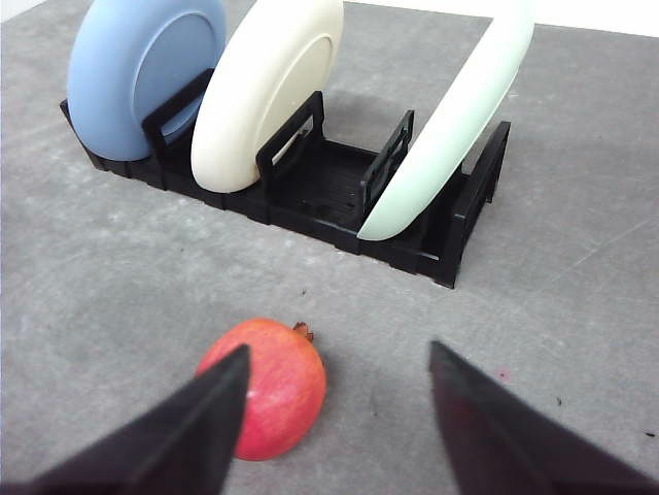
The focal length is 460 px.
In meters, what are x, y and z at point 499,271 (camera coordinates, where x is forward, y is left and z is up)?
(0.369, -0.128, -0.020)

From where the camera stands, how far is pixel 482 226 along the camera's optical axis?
402 mm

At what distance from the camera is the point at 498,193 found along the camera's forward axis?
0.426m

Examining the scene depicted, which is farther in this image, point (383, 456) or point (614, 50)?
point (614, 50)

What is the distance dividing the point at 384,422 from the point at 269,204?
0.674 feet

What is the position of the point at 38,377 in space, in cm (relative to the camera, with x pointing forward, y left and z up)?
(34.0, 21.8, -9.6)

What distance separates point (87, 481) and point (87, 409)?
11.73 inches

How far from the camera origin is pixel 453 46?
0.604 m

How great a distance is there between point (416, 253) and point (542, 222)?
12.3cm

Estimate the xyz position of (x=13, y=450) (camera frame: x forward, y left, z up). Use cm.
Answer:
(30.6, 21.4, -13.4)

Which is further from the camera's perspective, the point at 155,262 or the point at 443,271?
the point at 155,262

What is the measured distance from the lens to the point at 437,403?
4.51 inches

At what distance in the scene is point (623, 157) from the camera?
0.444m

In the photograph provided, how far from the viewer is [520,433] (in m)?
0.080

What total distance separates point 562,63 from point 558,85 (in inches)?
1.87

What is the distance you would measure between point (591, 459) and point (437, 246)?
0.974 ft

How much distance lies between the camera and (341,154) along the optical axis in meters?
0.463

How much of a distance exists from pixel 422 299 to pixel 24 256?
0.355m

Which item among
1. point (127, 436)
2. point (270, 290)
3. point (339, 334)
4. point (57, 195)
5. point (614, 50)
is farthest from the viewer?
point (614, 50)

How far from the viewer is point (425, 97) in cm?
53.6

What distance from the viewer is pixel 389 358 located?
0.329 metres

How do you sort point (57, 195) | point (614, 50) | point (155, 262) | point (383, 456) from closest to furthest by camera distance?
point (383, 456), point (155, 262), point (57, 195), point (614, 50)

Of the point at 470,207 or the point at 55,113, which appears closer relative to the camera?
the point at 470,207
